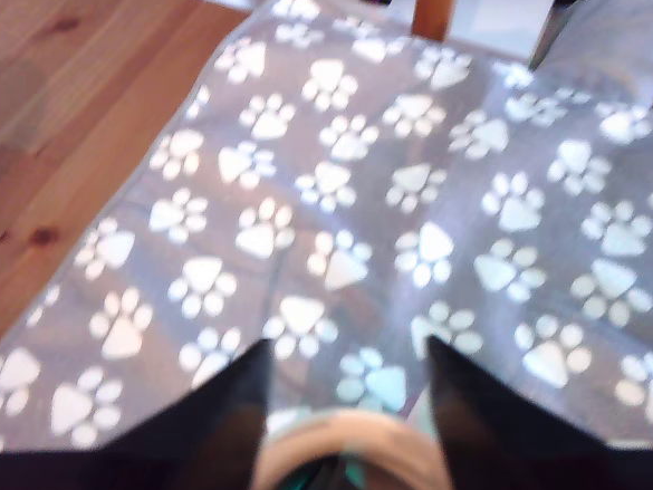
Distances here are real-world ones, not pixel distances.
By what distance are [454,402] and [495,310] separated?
14.6cm

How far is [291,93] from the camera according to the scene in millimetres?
309

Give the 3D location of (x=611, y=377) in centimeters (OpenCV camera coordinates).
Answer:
(12.5, 5.9, 22.7)

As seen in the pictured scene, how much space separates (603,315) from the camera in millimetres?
240

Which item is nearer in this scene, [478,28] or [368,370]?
[368,370]

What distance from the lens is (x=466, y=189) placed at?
0.888ft

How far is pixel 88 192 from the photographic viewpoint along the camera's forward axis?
28.6 cm

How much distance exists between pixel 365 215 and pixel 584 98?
5.98 inches

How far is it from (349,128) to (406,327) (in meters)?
0.124

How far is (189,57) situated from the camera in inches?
13.06

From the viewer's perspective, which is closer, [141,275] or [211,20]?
[141,275]

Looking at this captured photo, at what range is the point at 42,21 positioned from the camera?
0.355 metres

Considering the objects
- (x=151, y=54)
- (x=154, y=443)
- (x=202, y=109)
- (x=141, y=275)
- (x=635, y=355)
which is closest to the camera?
(x=154, y=443)

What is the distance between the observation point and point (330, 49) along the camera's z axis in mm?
319

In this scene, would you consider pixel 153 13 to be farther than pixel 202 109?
Yes

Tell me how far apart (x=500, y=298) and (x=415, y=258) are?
4.4cm

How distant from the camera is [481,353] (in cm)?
23.3

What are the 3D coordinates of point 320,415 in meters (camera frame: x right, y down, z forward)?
(-0.002, 0.051, 0.152)

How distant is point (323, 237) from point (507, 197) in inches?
3.92

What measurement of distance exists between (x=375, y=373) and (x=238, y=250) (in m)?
0.094

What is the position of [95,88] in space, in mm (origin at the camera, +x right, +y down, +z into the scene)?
(-148, -100, 323)

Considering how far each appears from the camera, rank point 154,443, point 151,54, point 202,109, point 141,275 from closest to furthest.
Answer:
point 154,443 → point 141,275 → point 202,109 → point 151,54

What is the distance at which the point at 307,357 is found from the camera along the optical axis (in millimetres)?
237
